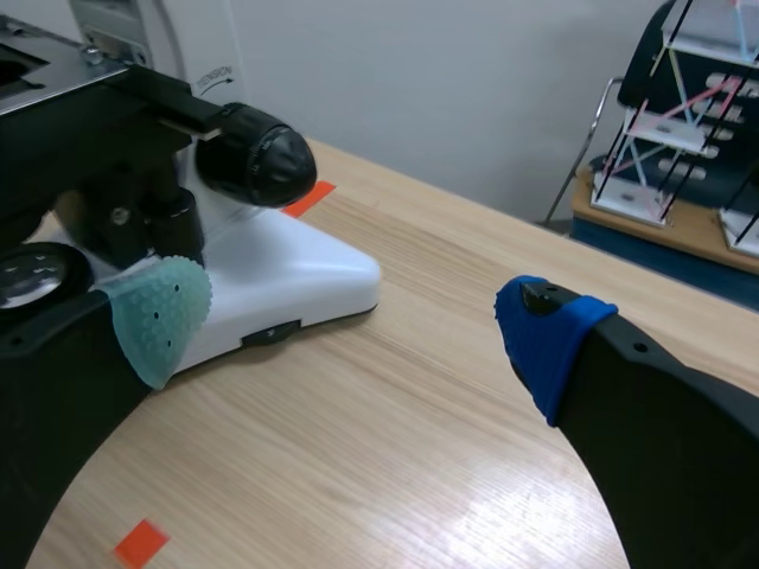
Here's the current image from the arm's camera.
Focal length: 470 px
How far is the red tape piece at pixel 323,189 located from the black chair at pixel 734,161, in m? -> 0.940 meters.
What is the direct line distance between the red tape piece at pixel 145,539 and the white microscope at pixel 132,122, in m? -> 0.210 meters.
